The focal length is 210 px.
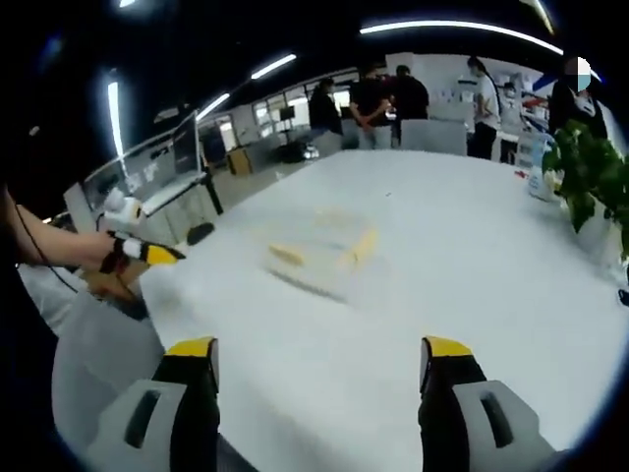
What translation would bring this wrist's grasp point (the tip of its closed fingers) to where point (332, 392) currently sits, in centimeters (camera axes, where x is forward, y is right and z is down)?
(4.5, 0.4, 10.1)

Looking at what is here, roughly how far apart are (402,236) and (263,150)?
518.4 centimetres

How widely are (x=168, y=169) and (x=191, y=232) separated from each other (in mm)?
5247

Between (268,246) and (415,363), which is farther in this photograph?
(268,246)

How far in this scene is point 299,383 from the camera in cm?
18.7

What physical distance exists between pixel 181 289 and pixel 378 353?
15.58 inches

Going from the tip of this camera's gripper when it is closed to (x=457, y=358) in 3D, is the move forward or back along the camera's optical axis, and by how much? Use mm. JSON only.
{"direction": "back", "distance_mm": 58}

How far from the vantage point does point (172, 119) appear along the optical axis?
365.9 cm

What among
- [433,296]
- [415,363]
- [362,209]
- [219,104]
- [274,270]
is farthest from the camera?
[219,104]

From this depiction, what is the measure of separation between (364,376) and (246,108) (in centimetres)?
598.5

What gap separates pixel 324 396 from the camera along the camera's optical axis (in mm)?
170

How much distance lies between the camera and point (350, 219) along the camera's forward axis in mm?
459

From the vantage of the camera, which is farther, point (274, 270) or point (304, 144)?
point (304, 144)

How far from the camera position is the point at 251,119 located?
4.63 meters

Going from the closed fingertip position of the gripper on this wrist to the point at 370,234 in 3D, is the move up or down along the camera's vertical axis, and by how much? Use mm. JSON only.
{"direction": "up", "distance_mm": 68}

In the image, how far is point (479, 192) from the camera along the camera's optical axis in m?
0.46

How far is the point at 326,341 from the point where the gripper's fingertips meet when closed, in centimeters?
12.0

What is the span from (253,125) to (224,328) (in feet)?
18.67

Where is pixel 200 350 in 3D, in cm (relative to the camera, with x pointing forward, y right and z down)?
(7.8, -5.6, 5.2)

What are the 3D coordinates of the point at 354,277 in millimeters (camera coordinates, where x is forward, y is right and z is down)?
(308, 55, 55)

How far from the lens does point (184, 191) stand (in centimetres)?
60.3

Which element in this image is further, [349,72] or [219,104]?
[219,104]

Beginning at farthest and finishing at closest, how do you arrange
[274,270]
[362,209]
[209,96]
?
[209,96] → [362,209] → [274,270]

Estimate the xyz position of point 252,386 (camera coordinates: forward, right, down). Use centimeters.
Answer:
(18.8, -7.5, 16.8)

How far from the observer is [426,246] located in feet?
1.08

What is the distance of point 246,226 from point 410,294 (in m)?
0.45

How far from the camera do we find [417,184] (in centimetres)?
56.4
